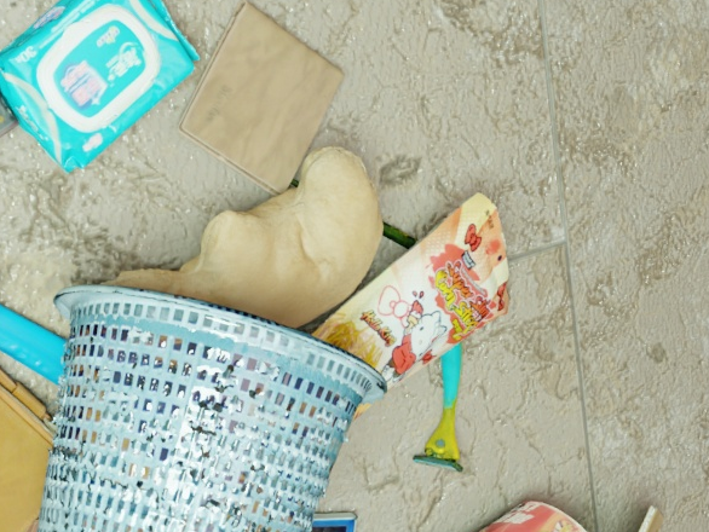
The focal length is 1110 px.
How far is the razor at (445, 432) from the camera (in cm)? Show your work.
Opposite edges: (458, 344), (458, 472)
Actual size across the view: about 10.9 cm
Apparent size = 472 - 344 = 128 px
Distance from the camera = focal length * actual size / apparent size = 1110 * 10.9 / 128 = 94.5 cm
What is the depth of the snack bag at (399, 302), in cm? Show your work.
Opposite edges: (328, 343), (494, 203)
Actual size across the view: about 17.2 cm
Apparent size = sqrt((494 - 328)^2 + (343 - 203)^2) = 217 px
Distance from the camera = focal length * actual size / apparent size = 1110 * 17.2 / 217 = 88.0 cm
